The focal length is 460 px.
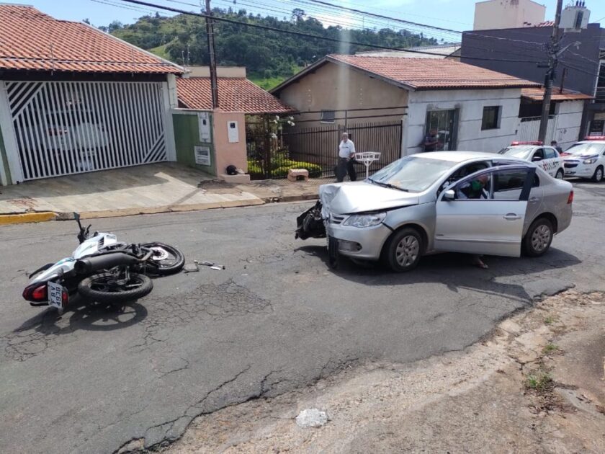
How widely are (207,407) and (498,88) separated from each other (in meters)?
21.4

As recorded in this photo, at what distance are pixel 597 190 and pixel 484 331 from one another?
1413cm

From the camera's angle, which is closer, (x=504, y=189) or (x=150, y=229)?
(x=504, y=189)

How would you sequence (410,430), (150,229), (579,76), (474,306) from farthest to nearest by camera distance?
(579,76) → (150,229) → (474,306) → (410,430)

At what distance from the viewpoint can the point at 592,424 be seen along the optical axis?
11.8 ft

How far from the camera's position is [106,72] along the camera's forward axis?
1261 centimetres

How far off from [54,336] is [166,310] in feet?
3.64

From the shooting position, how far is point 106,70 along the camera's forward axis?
1262 centimetres

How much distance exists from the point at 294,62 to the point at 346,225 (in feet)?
127

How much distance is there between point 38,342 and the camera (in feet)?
14.4

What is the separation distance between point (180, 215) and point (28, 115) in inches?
199

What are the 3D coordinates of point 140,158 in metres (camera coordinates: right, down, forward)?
(-5.05, -2.15, 14.42)

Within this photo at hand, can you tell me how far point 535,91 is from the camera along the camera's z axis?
26.6 m

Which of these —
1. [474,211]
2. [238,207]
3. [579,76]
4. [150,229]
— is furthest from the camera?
[579,76]

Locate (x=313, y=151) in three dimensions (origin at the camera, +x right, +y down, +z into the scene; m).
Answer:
(0.49, -3.31, 20.30)

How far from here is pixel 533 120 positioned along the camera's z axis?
2548cm

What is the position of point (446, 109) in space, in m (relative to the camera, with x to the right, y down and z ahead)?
(5.96, -4.86, 19.16)

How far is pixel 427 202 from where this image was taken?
650 cm

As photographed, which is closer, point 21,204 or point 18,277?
point 18,277

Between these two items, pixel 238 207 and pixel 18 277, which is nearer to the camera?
pixel 18 277

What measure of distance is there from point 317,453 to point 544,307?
397 centimetres

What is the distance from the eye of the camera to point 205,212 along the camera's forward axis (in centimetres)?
1085

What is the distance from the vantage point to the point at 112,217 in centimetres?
998
